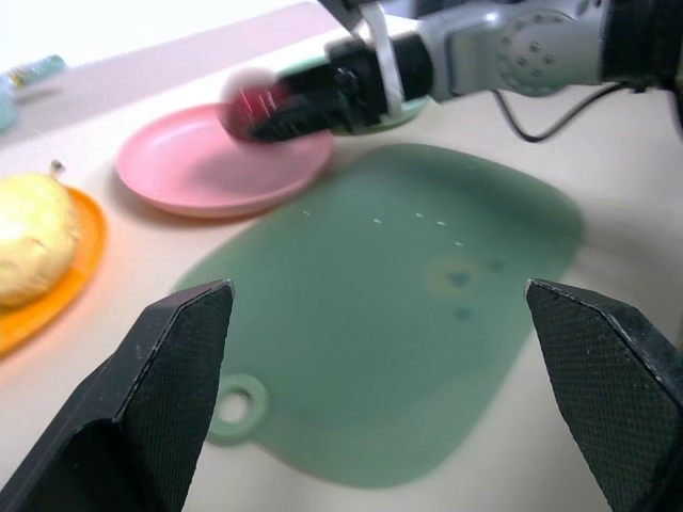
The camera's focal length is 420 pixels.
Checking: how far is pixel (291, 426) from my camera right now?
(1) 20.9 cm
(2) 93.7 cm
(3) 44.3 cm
(1) 20.9 cm
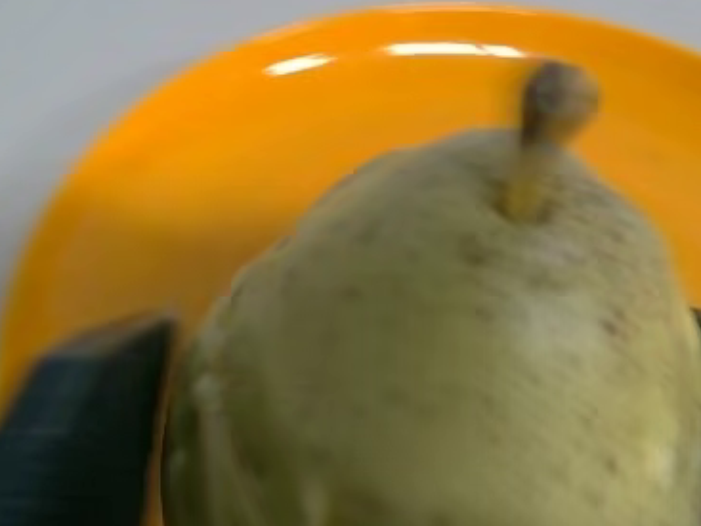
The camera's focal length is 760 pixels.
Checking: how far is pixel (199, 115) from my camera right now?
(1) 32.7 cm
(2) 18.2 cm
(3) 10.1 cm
(2) 18.2 cm
